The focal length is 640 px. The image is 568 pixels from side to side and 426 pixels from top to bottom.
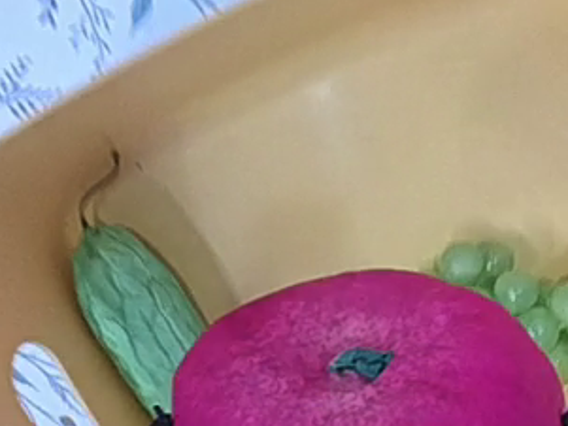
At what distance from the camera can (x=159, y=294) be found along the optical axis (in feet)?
0.803

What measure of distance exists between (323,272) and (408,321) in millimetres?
183

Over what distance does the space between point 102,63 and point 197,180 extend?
0.066m

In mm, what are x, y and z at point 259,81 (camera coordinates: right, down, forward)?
(-11, -54, 265)

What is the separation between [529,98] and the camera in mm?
268

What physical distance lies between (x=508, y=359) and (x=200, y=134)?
0.648 feet

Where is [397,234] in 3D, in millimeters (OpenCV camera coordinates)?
(49, 10, 279)

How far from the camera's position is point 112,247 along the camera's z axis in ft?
0.793

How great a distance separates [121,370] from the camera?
252mm

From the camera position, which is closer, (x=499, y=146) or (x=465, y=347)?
(x=465, y=347)

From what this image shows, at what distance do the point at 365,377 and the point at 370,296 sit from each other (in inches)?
0.66

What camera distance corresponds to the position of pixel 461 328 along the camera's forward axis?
0.097 metres

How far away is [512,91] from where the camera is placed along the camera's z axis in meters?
0.268

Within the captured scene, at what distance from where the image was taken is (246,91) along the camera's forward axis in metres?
0.266

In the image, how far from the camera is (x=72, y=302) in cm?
25.1

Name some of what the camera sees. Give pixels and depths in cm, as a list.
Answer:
- red round fruit [363, 413]: 8.6 cm

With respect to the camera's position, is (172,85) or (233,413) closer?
(233,413)

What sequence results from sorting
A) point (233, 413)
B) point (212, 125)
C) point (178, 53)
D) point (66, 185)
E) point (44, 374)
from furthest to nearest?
point (44, 374) > point (212, 125) > point (66, 185) > point (178, 53) > point (233, 413)
